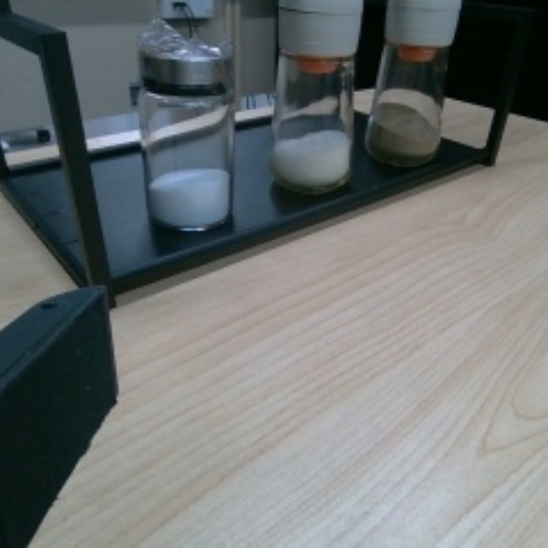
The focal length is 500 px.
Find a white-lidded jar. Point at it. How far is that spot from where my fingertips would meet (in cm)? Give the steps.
Where the fingertips would meet: at (330, 307), depth ≈ 11.4 cm
White-lidded jar: at (318, 23), depth ≈ 33.4 cm
Forward = object depth − fingertip depth = 33.4 − 11.4 = 22.0 cm
Right of the fingertips ≈ 1.1 cm
Down from the fingertips ≈ -17.7 cm
Distance = √(forward² + right² + down²) = √(22.0² + 1.1² + (-17.7)²) = 28.3 cm
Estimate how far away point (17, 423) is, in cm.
6.3
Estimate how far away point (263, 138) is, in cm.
50.6
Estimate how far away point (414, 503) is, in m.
0.183
